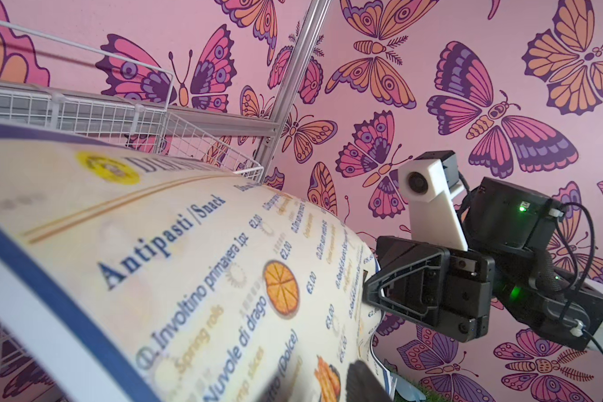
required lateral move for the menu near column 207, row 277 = Left
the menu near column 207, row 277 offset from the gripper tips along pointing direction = 0.5 cm
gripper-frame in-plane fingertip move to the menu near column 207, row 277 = 2.1 cm left / 3.3 cm up
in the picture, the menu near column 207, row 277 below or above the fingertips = Above
